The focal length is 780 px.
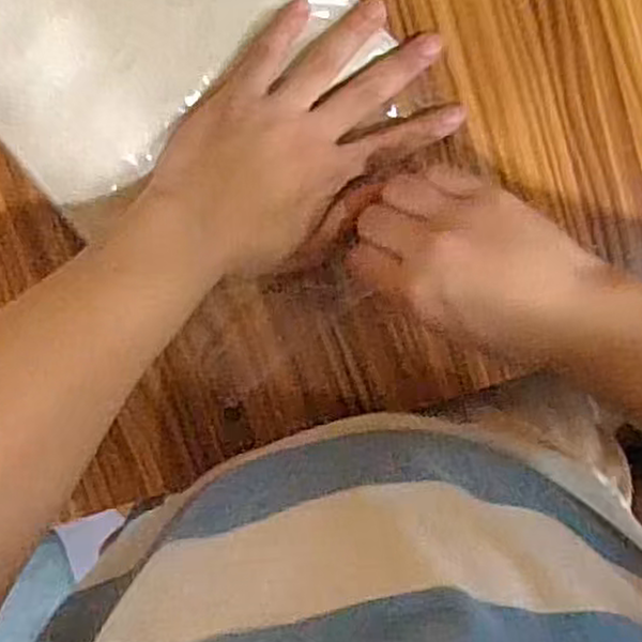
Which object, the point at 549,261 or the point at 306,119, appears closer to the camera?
the point at 549,261

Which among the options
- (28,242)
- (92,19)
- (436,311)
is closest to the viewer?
(436,311)

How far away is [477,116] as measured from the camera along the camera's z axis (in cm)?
47.4

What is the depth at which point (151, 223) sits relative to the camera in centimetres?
40.1

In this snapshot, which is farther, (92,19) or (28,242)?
(28,242)

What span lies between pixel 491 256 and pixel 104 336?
0.189 metres

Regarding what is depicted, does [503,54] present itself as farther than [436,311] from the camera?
Yes

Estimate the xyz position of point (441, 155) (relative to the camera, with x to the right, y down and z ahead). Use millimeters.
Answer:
(74, -102, 480)

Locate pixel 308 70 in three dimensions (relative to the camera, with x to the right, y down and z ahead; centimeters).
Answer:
(-0.7, -14.5, 45.2)

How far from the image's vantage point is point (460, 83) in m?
0.471

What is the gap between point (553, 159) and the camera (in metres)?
0.484

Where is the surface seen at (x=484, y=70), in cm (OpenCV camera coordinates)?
(9.9, -15.2, 47.2)

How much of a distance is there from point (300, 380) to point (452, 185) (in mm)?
162

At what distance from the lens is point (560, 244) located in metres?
0.392

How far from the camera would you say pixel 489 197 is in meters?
0.400

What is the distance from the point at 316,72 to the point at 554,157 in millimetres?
158

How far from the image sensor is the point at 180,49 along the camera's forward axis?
1.445 ft

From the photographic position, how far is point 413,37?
0.463 metres

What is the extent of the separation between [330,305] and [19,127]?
206 millimetres

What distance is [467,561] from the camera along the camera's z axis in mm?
307

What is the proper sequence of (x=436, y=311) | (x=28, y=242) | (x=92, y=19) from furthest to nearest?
(x=28, y=242) → (x=92, y=19) → (x=436, y=311)

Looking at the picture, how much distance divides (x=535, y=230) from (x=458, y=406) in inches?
5.80

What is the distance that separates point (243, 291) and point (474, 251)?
157mm
